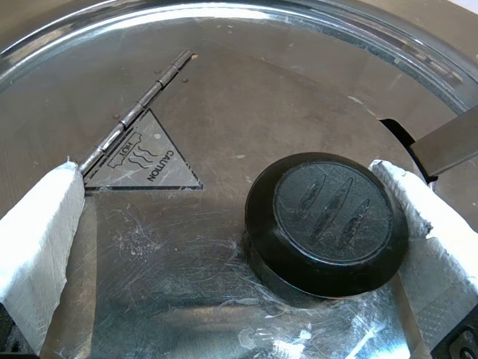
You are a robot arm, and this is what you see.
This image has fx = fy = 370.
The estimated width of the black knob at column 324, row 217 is forty-four millimetres.
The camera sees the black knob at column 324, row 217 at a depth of ninety-six millimetres.
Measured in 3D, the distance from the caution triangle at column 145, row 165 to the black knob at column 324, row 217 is sixty-four millimetres.
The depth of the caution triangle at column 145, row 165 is one hundred thirty-two millimetres.
